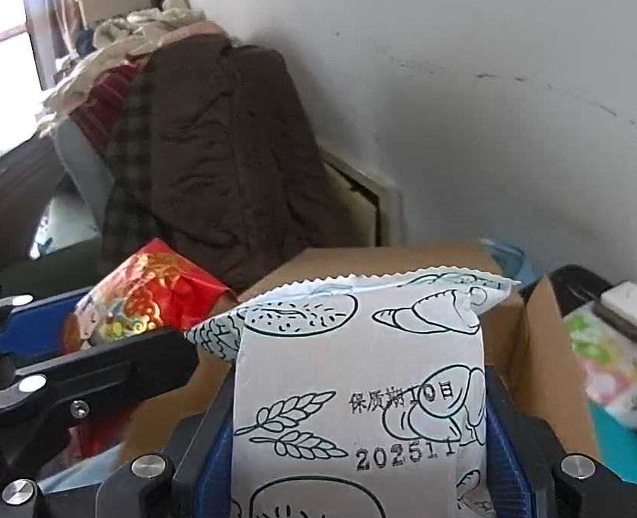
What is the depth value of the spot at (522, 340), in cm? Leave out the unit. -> 33.8
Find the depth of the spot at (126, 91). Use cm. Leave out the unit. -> 73.5
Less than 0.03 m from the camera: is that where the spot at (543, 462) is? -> No.
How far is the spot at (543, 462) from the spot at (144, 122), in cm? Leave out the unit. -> 78.2
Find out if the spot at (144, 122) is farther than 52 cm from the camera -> Yes.
